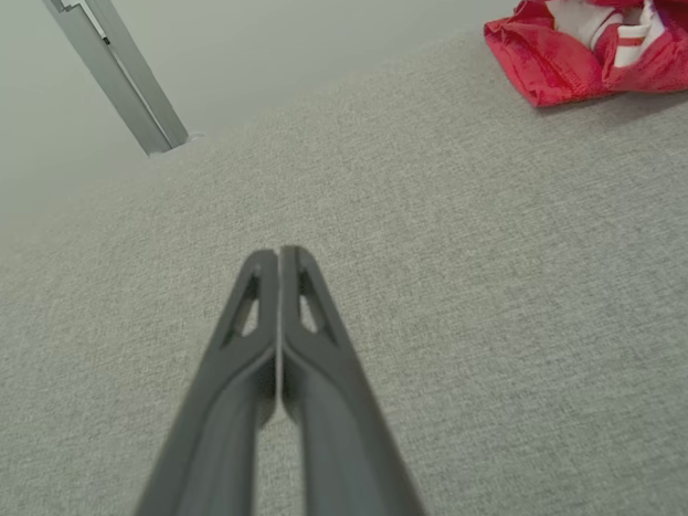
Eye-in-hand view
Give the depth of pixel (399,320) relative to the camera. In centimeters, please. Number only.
22.7
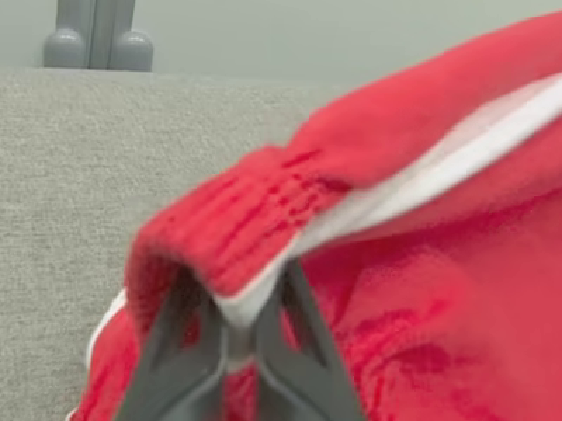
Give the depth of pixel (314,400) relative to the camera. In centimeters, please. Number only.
7.4
